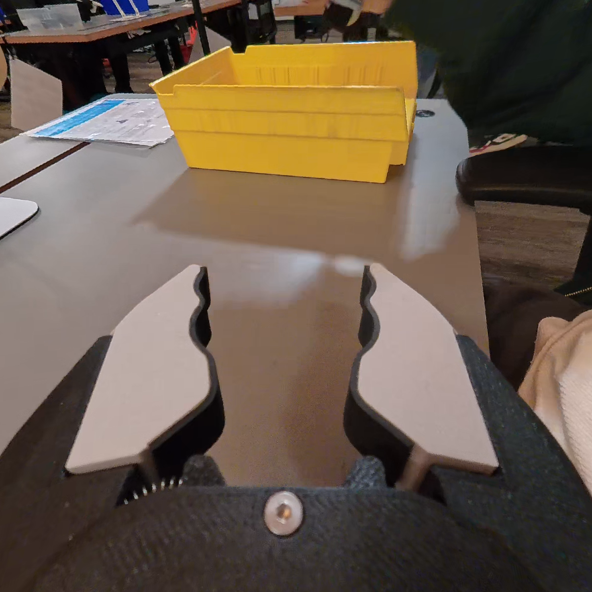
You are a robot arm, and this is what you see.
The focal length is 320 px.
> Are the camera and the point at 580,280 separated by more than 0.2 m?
Yes
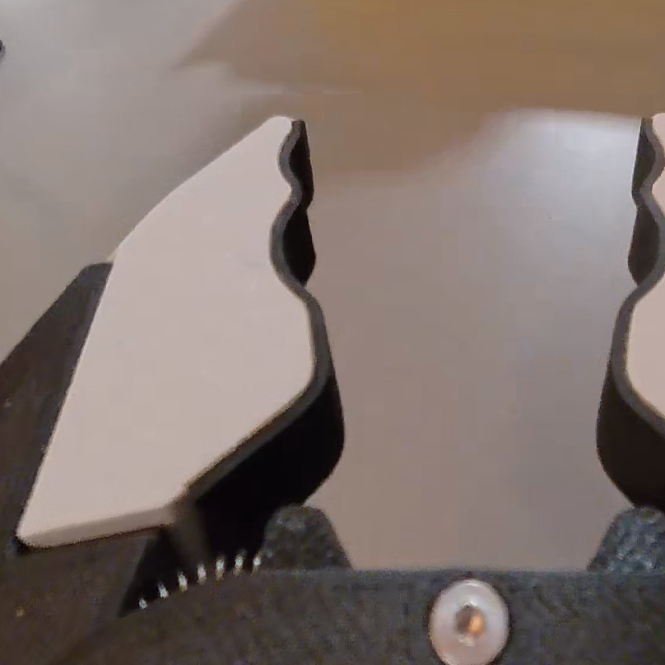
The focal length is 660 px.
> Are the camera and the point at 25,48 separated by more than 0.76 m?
No
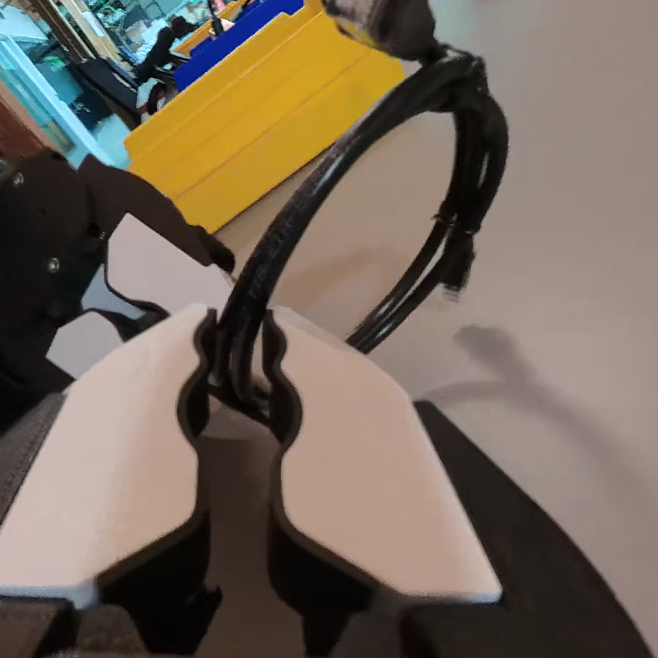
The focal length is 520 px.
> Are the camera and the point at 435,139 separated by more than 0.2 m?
Yes
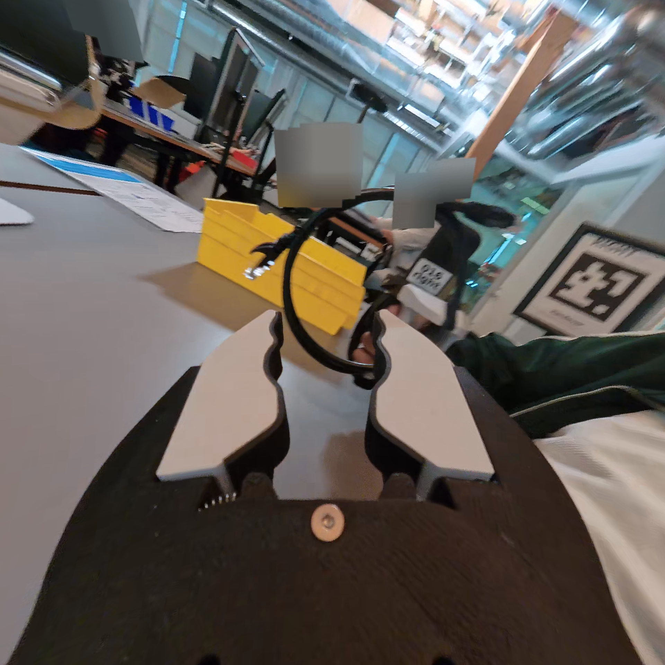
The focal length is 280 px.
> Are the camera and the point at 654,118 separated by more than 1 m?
Yes
